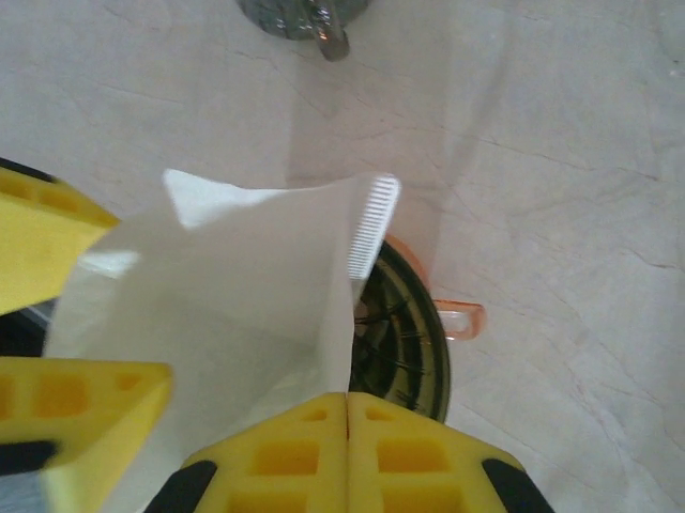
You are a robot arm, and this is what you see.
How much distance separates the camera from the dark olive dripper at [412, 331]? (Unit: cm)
13.6 centimeters

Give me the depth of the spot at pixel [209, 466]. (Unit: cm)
6.2 centimeters

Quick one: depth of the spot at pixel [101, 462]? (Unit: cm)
8.5 centimeters

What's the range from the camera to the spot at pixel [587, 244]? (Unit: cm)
26.4 centimeters

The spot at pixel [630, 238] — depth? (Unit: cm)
25.9 centimeters

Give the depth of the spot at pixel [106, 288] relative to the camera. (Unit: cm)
14.1 centimeters

